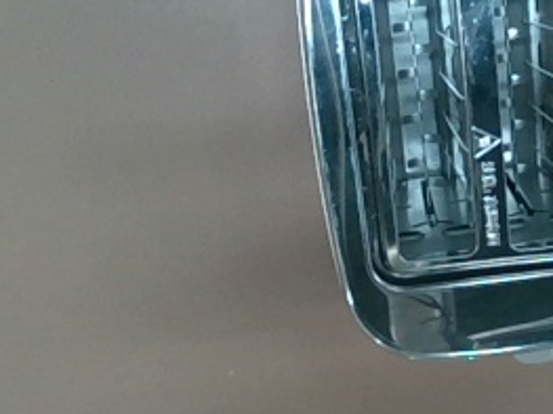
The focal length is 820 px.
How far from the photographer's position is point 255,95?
54.8cm

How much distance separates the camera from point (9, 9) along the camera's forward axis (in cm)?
55.3

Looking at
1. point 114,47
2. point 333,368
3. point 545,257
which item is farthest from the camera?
point 333,368

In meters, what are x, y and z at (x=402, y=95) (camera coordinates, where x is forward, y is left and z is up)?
(0.365, -0.057, 0.051)

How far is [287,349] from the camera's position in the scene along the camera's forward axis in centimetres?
59.2

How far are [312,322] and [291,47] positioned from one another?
19.4 centimetres

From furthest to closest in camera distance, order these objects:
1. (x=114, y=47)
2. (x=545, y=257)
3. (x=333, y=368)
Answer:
(x=333, y=368)
(x=114, y=47)
(x=545, y=257)

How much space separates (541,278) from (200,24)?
11.29 inches

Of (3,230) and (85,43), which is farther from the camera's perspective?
(3,230)

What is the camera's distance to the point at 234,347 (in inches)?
23.47

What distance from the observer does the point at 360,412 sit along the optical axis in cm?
59.9

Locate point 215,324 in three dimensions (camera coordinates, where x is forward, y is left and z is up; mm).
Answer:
(593, 42, -84)

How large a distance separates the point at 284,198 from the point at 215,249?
61mm

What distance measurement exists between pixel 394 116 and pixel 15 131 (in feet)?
1.010

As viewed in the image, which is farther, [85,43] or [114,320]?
[114,320]

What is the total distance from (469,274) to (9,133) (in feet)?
1.132

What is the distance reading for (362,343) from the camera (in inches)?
23.01

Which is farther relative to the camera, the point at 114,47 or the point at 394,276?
the point at 114,47

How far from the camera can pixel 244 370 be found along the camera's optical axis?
60.0cm

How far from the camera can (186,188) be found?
57.0 centimetres

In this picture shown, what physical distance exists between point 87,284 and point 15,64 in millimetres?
158

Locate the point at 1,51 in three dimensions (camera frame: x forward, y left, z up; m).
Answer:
(0.560, 0.179, 0.103)

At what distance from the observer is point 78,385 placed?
0.617 meters
